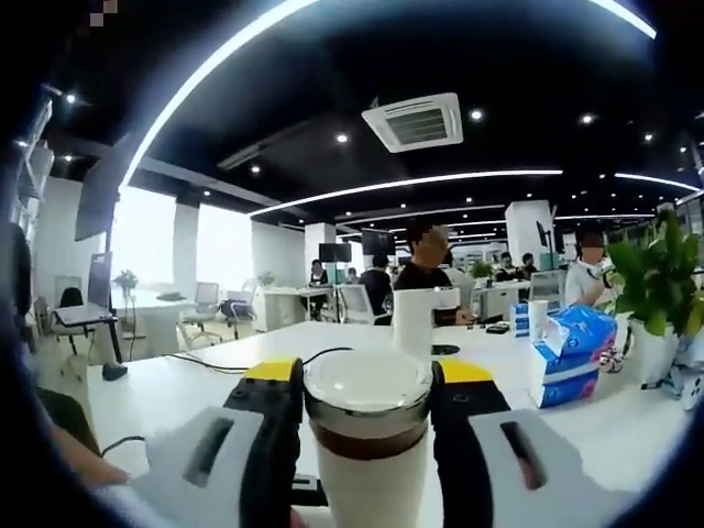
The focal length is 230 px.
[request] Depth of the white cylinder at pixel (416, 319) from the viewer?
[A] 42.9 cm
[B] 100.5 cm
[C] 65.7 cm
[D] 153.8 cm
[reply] C
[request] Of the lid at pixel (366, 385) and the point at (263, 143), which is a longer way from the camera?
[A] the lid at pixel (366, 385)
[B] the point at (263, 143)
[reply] B
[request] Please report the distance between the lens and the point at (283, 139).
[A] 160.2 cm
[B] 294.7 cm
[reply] B
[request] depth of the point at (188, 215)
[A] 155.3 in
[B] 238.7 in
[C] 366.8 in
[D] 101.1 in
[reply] A
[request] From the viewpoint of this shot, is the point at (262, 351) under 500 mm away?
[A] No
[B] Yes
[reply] A
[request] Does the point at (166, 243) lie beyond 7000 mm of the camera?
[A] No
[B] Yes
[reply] A
